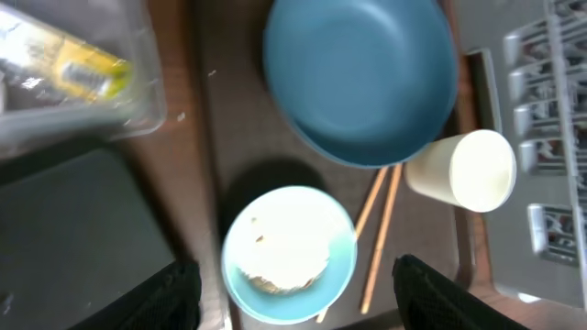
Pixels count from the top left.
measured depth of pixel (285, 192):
267mm.
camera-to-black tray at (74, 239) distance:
252mm.
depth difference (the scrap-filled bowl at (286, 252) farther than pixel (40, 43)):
77mm.
